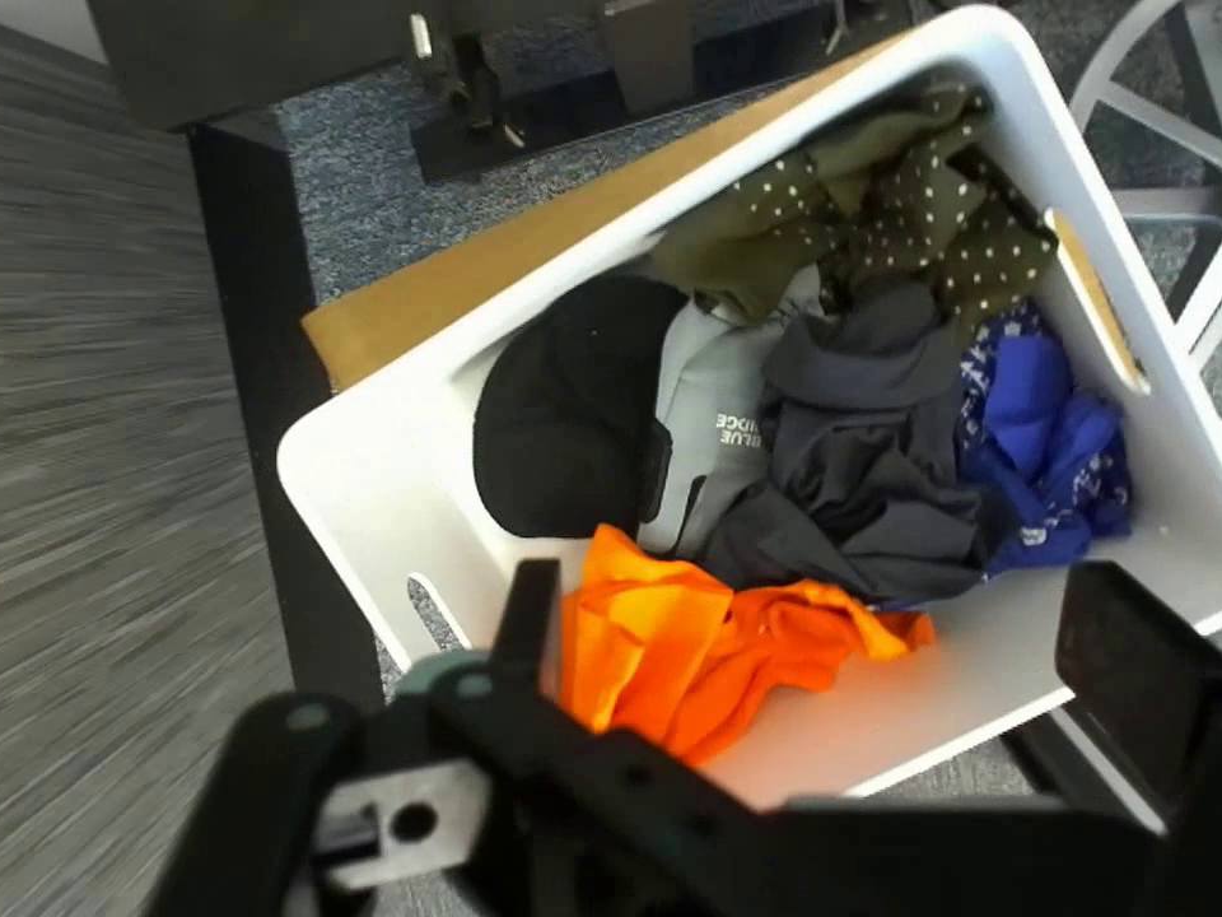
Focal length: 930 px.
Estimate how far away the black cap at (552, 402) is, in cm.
54.0
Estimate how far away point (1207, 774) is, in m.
0.09
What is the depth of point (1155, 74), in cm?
112.2
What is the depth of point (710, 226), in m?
0.49
